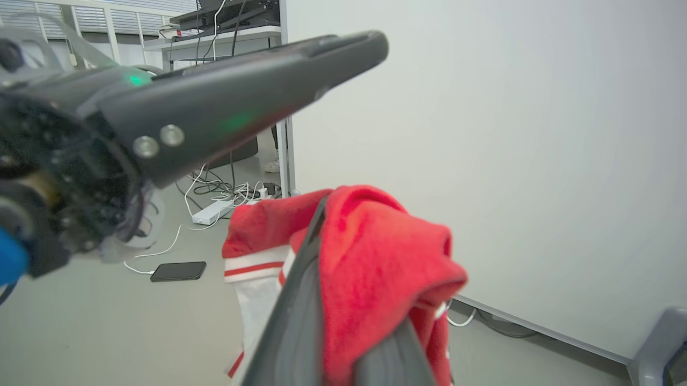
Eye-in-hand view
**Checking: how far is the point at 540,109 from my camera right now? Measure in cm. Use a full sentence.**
In this image, the depth of the point at 540,109 is roughly 47.8 centimeters.

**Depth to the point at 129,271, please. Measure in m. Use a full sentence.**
The camera is separated from the point at 129,271 by 0.906 meters.

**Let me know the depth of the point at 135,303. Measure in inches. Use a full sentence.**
Along the camera's viewing axis, the point at 135,303 is 30.5 inches out.

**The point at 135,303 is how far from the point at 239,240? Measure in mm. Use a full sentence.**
The 3D distance between the point at 239,240 and the point at 135,303 comes to 896 millimeters.

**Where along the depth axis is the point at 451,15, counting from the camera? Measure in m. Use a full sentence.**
The range from the camera to the point at 451,15 is 0.508 meters.

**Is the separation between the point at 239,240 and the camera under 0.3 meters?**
yep

